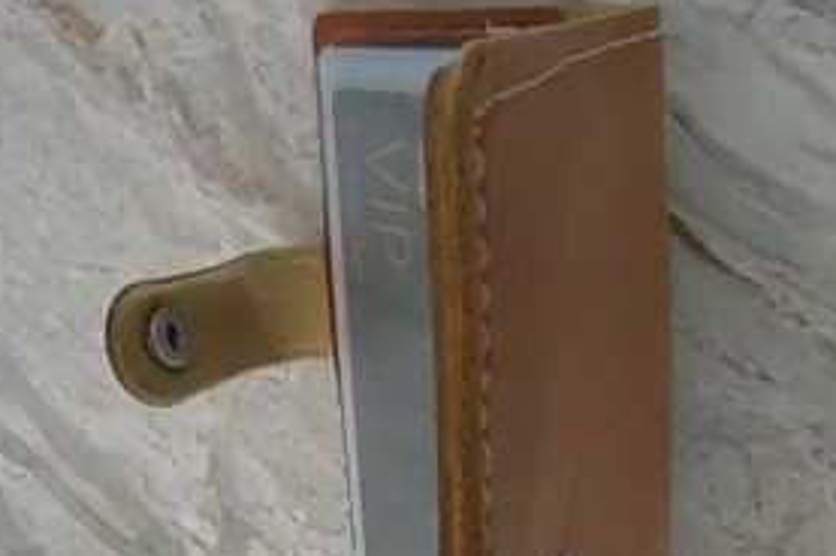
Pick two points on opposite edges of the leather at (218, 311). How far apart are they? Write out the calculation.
Actual size ≈ 1.7 cm
Endpoints: (208, 270), (235, 376)
Size in pixels = √((235 - 208)² + (376 - 270)²) = 109 px
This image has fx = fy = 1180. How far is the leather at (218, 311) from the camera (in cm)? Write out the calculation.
Distance = focal length · actual size / size in pixels = 1180 · 1.7 / 109 = 18.4 cm
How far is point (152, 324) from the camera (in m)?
0.178
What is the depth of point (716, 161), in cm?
17.2
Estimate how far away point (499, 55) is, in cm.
10.1
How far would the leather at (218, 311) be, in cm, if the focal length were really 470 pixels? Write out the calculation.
Distance = focal length · actual size / size in pixels = 470 · 1.7 / 109 = 7.3 cm
